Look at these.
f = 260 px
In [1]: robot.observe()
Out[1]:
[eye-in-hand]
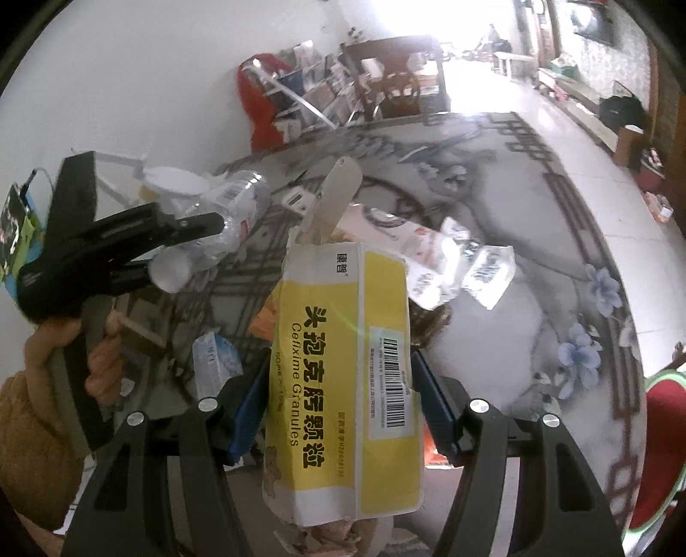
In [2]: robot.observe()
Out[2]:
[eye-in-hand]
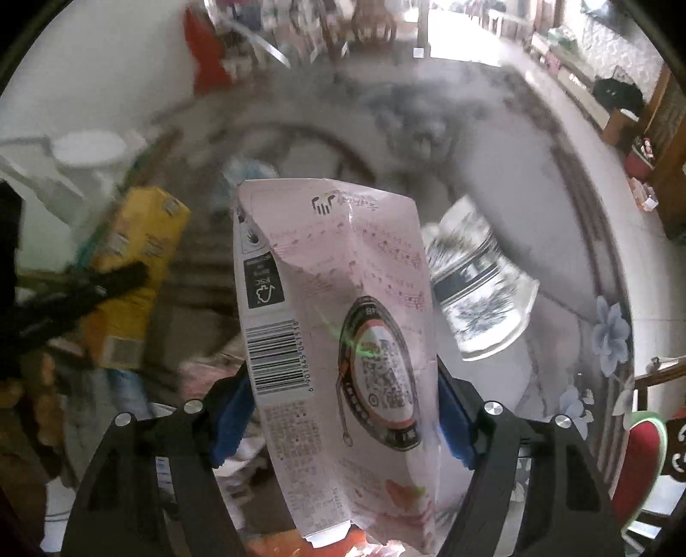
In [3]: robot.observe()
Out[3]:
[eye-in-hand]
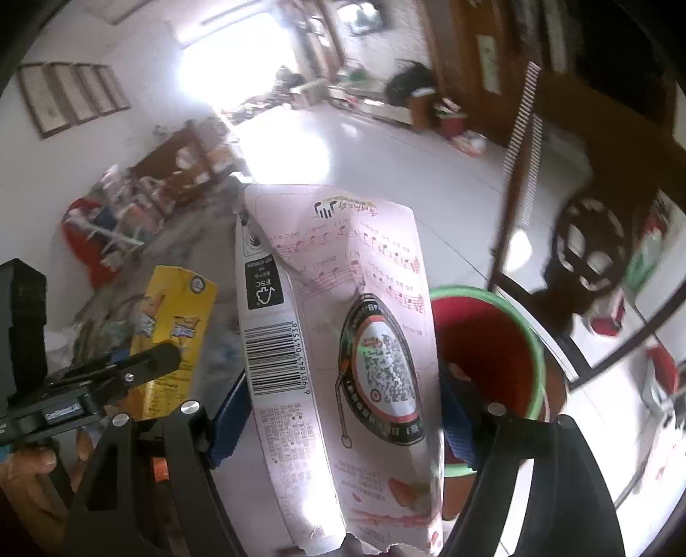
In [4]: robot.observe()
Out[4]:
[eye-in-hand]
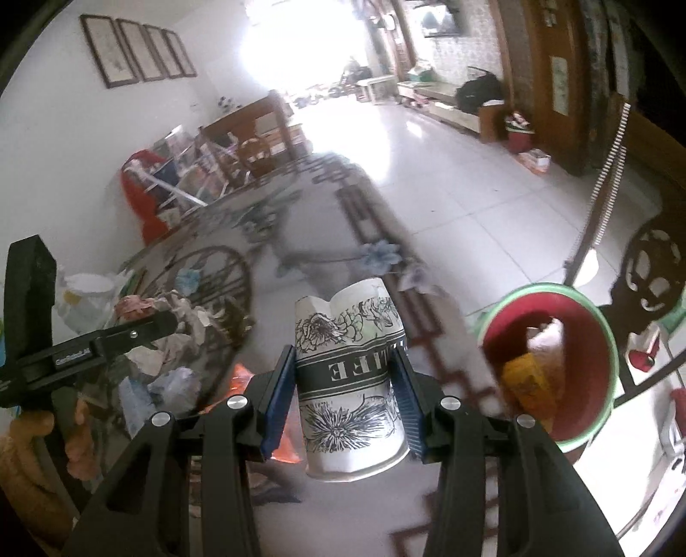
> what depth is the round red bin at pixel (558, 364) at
Approx. 12.4 inches
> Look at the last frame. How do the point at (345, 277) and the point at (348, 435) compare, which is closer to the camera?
The point at (348, 435)
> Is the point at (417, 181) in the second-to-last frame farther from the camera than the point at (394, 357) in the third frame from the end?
Yes
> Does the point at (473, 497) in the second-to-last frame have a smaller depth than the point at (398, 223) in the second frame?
Yes
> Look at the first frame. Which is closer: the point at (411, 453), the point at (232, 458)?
The point at (232, 458)
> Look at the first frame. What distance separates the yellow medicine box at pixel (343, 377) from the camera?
Approx. 3.7 inches
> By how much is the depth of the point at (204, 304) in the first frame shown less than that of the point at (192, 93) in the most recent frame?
55.8 inches
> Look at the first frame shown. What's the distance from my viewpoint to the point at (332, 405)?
Approx. 3.6 inches
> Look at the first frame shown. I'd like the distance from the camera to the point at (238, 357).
Approx. 11.1 inches
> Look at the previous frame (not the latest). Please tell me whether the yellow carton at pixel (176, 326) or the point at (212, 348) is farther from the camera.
The point at (212, 348)
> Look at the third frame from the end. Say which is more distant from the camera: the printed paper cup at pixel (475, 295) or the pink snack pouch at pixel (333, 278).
The printed paper cup
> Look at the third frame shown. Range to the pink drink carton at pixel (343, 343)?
Approx. 3.1 inches
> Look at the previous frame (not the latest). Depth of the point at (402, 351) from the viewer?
Approx. 3.2 inches
